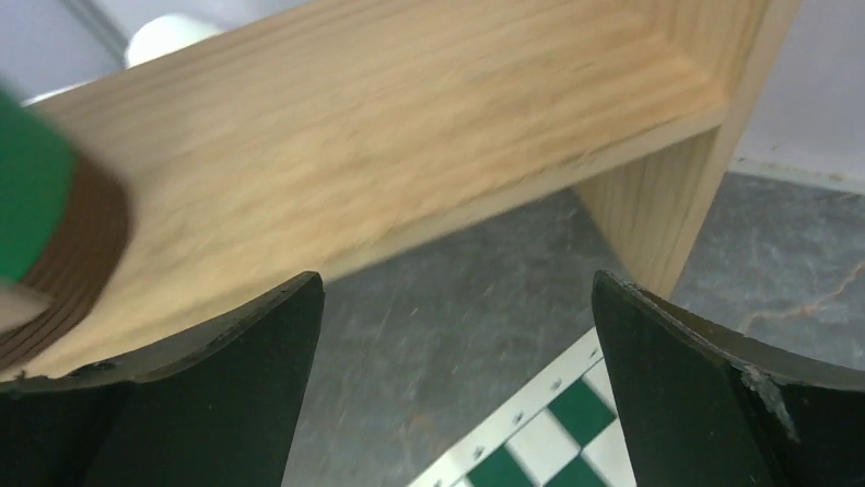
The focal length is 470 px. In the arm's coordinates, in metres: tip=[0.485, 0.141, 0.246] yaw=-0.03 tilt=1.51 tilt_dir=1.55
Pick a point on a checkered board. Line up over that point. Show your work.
Checkered board: at (549, 442)
Spot straight below the gripper: (510, 439)
Error right in the picture ≈ 0.027 m
Error up in the picture ≈ -0.003 m
Picture right, in the arm's axes = (cos(yaw), sin(yaw)) = (cos(-0.03), sin(-0.03)) = (1.000, -0.030)
Picture up, in the arm's axes = (-sin(yaw), cos(yaw)) = (0.030, 1.000)
Move = error right × picture right + error up × picture up = 0.027 × (1.000, -0.030) + (-0.003) × (0.030, 1.000) = (0.027, -0.004) m
Target = tip + move = (0.485, 0.141) + (0.027, -0.004) = (0.512, 0.137) m
Distance to move = √(0.027² + (-0.004)²) = 0.027 m
Lined up already (within 0.02 m)? 0.027 ≥ 0.02, so no
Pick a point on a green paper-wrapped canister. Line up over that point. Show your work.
Green paper-wrapped canister: at (62, 196)
Spot straight below the gripper: (510, 439)
Error right in the picture ≈ -0.156 m
Error up in the picture ≈ 0.043 m
Picture right, in the arm's axes = (cos(yaw), sin(yaw)) = (cos(-0.03), sin(-0.03)) = (1.000, -0.030)
Picture up, in the arm's axes = (-sin(yaw), cos(yaw)) = (0.030, 1.000)
Move = error right × picture right + error up × picture up = -0.156 × (1.000, -0.030) + 0.043 × (0.030, 1.000) = (-0.155, 0.048) m
Target = tip + move = (0.485, 0.141) + (-0.155, 0.048) = (0.330, 0.189) m
Distance to move = √((-0.155)² + 0.048²) = 0.162 m
Lined up already (within 0.02 m)? 0.162 ≥ 0.02, so no
